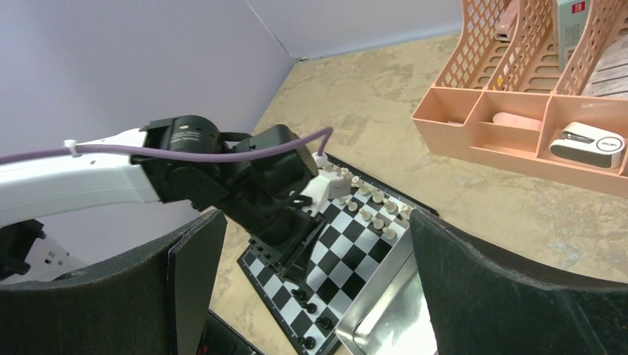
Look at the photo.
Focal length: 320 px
(1) Give me the depth of the point at column 130, row 219.
Options: 49.5 cm | 75.5 cm
Solution: 75.5 cm
(2) Give me the depth of the point at column 539, row 27.
Options: 86.5 cm | 16.5 cm | 49.8 cm | 28.6 cm
Solution: 49.8 cm
(3) Give me the depth of the point at column 203, row 107.
Options: 155.0 cm | 84.6 cm
Solution: 84.6 cm
(4) Give me the depth of the point at column 502, row 162.
Options: 43.5 cm | 22.2 cm
Solution: 43.5 cm
(5) Give me the depth of the point at column 604, row 214.
Options: 50.6 cm | 35.5 cm
Solution: 35.5 cm
(6) Give me the depth of the point at column 600, row 163.
Options: 18.7 cm | 35.1 cm
Solution: 35.1 cm
